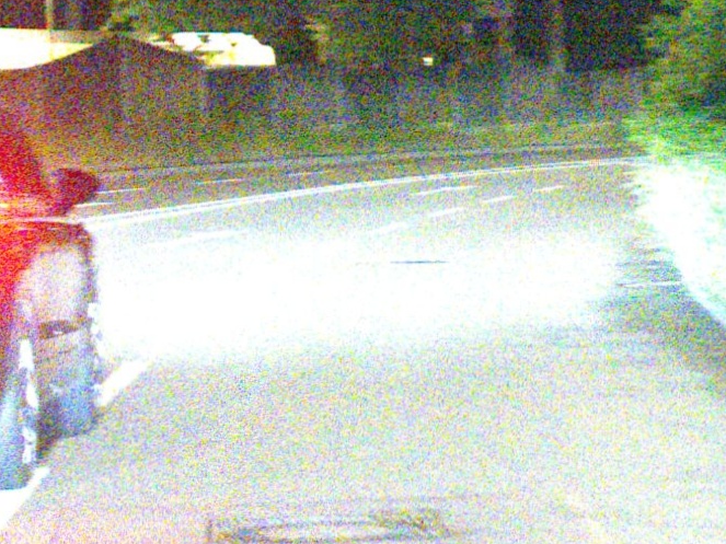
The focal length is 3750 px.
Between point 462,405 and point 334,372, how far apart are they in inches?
91.1

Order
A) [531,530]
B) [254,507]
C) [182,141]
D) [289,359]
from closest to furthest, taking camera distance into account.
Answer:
[531,530]
[254,507]
[289,359]
[182,141]

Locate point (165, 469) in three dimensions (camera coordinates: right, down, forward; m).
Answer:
(-0.80, 0.79, 15.33)

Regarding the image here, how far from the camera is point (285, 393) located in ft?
62.4

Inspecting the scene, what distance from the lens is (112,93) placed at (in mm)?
78670

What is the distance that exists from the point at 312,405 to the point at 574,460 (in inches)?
121

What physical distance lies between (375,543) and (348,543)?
99 mm

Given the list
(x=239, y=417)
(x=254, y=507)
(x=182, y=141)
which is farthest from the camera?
(x=182, y=141)

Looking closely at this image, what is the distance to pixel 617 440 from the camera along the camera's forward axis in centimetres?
1618

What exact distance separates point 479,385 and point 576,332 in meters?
4.14

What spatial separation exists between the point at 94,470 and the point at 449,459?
146 cm

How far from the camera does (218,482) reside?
14.9 metres

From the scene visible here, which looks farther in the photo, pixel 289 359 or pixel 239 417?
pixel 289 359

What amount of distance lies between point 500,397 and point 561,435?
6.93 ft

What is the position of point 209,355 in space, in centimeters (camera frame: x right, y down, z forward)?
(-88, 48, 2167)

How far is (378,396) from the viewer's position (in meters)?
18.9

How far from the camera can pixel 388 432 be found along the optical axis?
1674 centimetres

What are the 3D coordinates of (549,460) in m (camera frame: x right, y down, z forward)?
(0.77, 0.77, 15.43)

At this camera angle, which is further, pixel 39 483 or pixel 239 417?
pixel 239 417

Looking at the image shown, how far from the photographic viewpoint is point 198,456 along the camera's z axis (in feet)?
51.9

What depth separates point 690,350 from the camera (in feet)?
71.7

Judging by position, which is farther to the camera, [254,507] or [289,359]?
[289,359]

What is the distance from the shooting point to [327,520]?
1348cm
